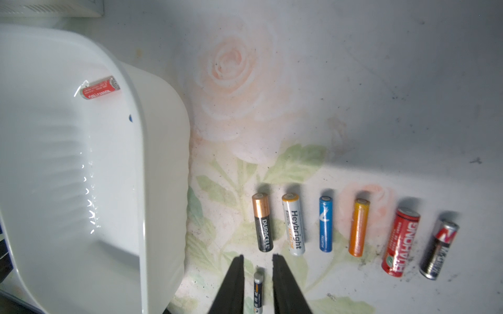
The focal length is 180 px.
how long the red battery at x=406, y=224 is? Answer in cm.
roughly 4.9 centimetres
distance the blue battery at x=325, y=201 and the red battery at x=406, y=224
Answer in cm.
roughly 5.4 centimetres
